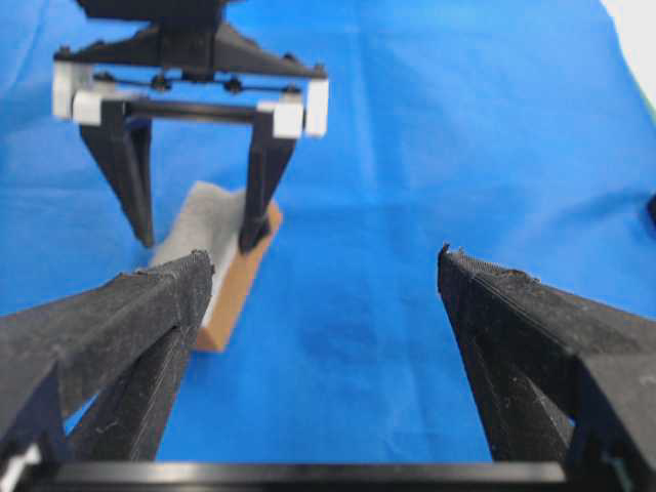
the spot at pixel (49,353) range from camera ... 9 cm.
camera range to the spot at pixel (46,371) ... 9 cm.
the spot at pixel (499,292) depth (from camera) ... 12 cm.
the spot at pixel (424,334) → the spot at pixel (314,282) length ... 7 cm.
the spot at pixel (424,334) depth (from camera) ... 38 cm.
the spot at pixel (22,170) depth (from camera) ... 44 cm.
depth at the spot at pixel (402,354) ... 37 cm.
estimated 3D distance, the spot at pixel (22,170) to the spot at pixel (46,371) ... 39 cm.
